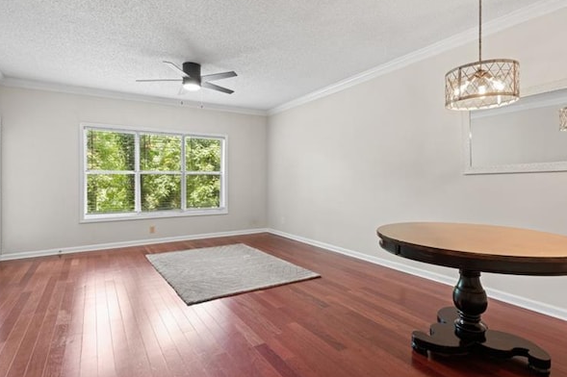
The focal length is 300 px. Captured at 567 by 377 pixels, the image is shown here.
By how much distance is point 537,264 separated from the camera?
4.72 feet

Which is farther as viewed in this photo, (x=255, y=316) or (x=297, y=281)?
(x=297, y=281)

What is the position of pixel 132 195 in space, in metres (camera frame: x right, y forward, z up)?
(-2.71, 5.43, -0.13)

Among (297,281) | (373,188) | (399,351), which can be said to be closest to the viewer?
(399,351)

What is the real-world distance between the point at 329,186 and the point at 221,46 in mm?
2659

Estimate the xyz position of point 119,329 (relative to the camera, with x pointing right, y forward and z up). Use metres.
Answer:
(-1.28, 2.36, -1.11)

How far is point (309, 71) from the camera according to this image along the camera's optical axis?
4.22 meters

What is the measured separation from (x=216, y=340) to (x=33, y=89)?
4.82 metres

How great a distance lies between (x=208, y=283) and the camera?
3.38 meters

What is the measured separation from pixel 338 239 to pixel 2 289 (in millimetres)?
4202

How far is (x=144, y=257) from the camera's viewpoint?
180 inches

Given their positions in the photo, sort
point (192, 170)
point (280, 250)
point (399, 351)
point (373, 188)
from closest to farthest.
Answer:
point (399, 351), point (373, 188), point (280, 250), point (192, 170)

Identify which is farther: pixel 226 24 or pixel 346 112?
pixel 346 112

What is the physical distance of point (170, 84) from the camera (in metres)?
4.73

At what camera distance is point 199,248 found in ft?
16.7

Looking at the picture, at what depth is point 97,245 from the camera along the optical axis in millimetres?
5046

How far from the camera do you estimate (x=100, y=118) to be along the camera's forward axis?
508cm

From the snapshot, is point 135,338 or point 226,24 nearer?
point 135,338

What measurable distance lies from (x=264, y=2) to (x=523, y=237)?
260 cm

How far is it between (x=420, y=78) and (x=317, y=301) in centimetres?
281

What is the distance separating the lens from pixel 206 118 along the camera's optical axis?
6.07 metres

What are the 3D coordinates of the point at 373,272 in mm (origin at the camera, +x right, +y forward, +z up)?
(1127, 3774, -1050)

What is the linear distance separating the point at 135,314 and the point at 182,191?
352cm
